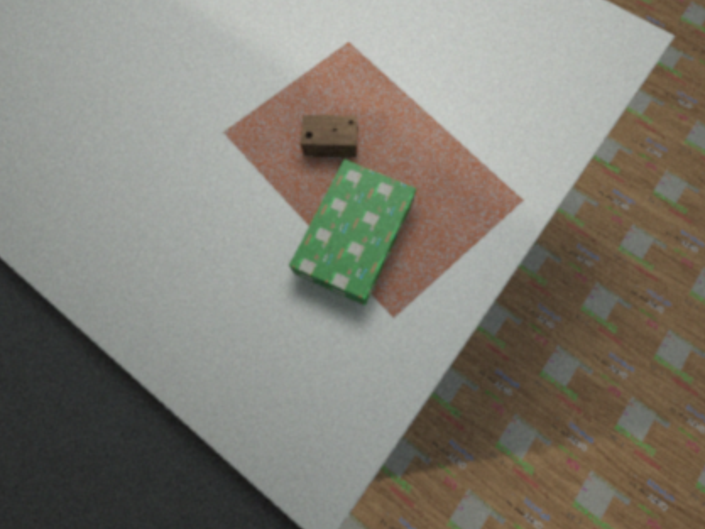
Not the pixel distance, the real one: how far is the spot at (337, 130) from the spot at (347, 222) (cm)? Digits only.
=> 17.0
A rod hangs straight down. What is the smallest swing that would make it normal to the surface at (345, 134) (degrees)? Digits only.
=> 1
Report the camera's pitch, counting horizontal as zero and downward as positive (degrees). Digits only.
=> 73
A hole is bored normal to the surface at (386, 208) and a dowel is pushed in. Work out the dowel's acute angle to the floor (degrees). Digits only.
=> 90
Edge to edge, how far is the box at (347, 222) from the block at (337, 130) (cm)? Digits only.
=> 3.2
